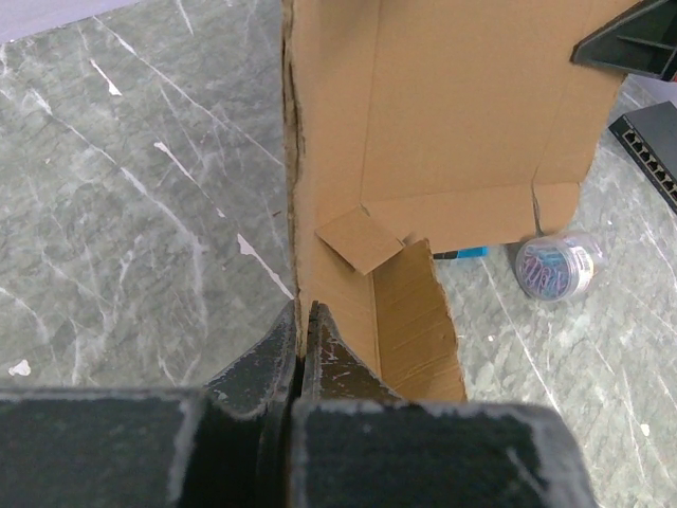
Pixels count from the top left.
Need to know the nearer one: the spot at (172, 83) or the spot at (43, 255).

The spot at (43, 255).

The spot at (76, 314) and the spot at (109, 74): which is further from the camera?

The spot at (109, 74).

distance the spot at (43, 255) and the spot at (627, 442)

50.2 centimeters.

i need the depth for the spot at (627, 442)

39.7 centimeters.

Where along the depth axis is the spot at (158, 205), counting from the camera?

37.4 centimeters.

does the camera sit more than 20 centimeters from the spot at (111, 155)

Yes.

